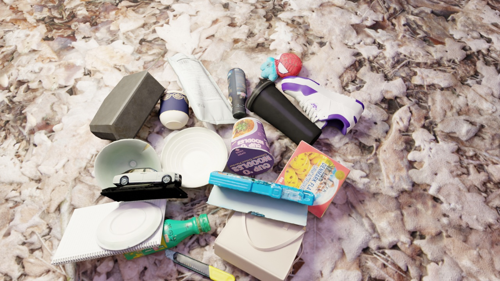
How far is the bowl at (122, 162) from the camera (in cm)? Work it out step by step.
Edges: (94, 173), (156, 152)
Real size across the line of sight ≈ 17.4 cm
Size in the image = √((156 - 94)² + (173 - 152)²) = 65 px
Focal length ≈ 360 px
Distance from the camera = focal length × real size / size in the image = 360 × 17.4 / 65 = 96.4 cm
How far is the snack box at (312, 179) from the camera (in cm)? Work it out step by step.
Edges: (286, 164), (335, 195)
Real size across the line of sight ≈ 14.8 cm
Size in the image = √((335 - 286)² + (195 - 164)²) = 58 px
Distance from the camera = focal length × real size / size in the image = 360 × 14.8 / 58 = 91.9 cm
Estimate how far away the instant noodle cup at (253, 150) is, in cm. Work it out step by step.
Edges: (249, 117), (249, 176)
Real size across the line of sight ≈ 15.9 cm
Size in the image = 176 - 117 = 59 px
Distance from the camera = focal length × real size / size in the image = 360 × 15.9 / 59 = 97.0 cm
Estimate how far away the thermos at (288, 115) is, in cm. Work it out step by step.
Edges: (253, 90), (319, 136)
Real size across the line of sight ≈ 22.5 cm
Size in the image = √((319 - 253)² + (136 - 90)²) = 80 px
Distance from the camera = focal length × real size / size in the image = 360 × 22.5 / 80 = 101.2 cm
